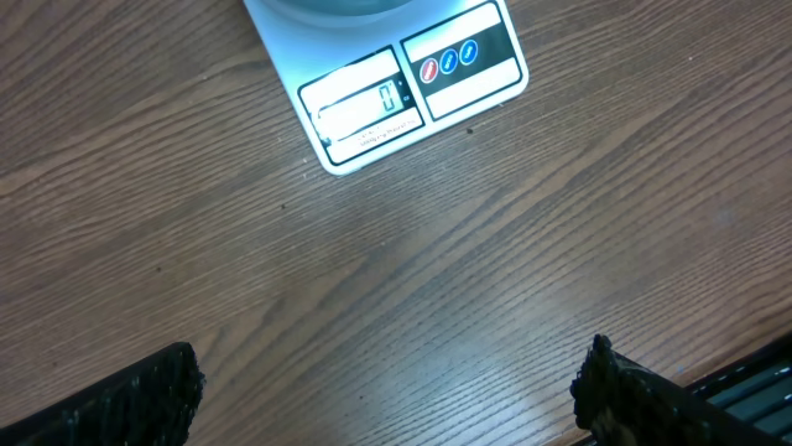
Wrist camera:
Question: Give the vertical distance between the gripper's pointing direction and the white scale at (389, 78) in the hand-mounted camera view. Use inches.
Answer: In the wrist camera image, the vertical offset of the white scale from the gripper's pointing line is 1.7 in up.

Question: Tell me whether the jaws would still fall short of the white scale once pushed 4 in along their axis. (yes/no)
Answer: yes

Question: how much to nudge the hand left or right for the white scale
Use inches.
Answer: The off-center distance of the white scale from the gripper centerline is 0.2 in to the left.

